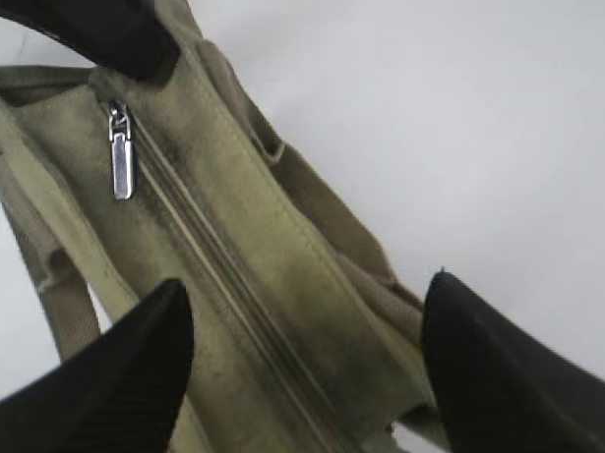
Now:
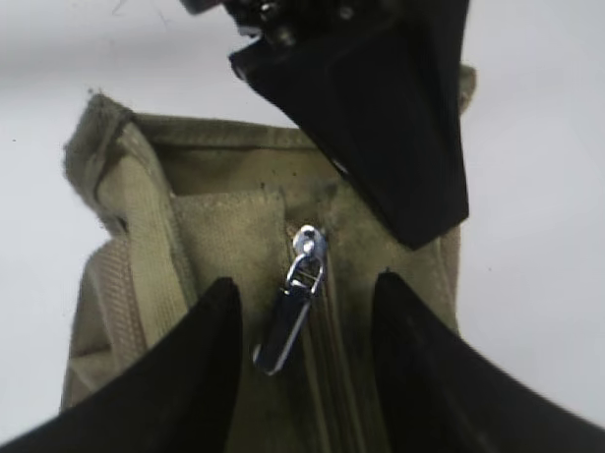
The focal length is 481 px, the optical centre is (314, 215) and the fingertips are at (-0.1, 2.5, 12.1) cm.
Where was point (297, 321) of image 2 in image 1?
[126, 156]
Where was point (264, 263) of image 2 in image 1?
[94, 133]
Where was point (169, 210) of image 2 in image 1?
[12, 117]
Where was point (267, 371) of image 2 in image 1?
[124, 196]
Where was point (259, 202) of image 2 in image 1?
[75, 96]
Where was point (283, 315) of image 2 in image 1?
[118, 158]
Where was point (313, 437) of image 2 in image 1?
[170, 223]
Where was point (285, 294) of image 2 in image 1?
[114, 145]
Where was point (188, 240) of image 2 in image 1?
[34, 133]
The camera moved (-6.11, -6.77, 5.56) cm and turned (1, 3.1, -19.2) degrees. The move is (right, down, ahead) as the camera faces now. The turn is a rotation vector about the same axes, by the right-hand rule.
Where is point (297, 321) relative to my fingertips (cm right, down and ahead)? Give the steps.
In image 1: (126, 156)
Lens distortion: small
Without the rotation = (126, 156) rotated by (-1, -3.1, 19.2) degrees = (126, 99)
Disparity in y = 99 − 321 = -222 px
Pixels from centre = 99 − 215 = -116 px
Depth = (focal length × move down − pixels from centre × move ahead) / disparity = (481 × (-6.77) − (-116) × 5.56) / (-222) = (-3256.37 − (-644.96)) / (-222) = -2611.41 / (-222) = 11.8 cm
Right of the camera = (x − centre x) × depth / focal length = (297 − 314) × 11.8 / 481 = -0.4 cm
Down from the camera = (y − centre y) × depth / focal length = (321 − 215) × 11.8 / 481 = 2.6 cm
Offset = (right, down, depth) − fingertips = (-0.4, 2.6, 11.8) − (-0.1, 2.5, 12.1) = (-0.3, 0.1, -0.3) cm
Between the fingers? yes
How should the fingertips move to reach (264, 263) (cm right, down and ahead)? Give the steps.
In image 1: (94, 133)
Lens distortion: small
Without the rotation = (94, 133) rotated by (-1, -3.1, 19.2) degrees = (102, 66)
Disparity in y = 66 − 263 = -197 px
Pixels from centre = 66 − 215 = -149 px
Depth = (focal length × move down − pixels from centre × move ahead) / disparity = (481 × (-6.77) − (-149) × 5.56) / (-197) = (-3256.37 − (-828.44)) / (-197) = -2427.93 / (-197) = 12.3 cm
Right of the camera = (x − centre x) × depth / focal length = (264 − 314) × 12.3 / 481 = -1.3 cm
Down from the camera = (y − centre y) × depth / focal length = (263 − 215) × 12.3 / 481 = 1.2 cm
Offset = (right, down, depth) − fingertips = (-1.3, 1.2, 12.3) − (-0.1, 2.5, 12.1) = (-1.2, -1.3, 0.2) cm
Between the fingers? maybe
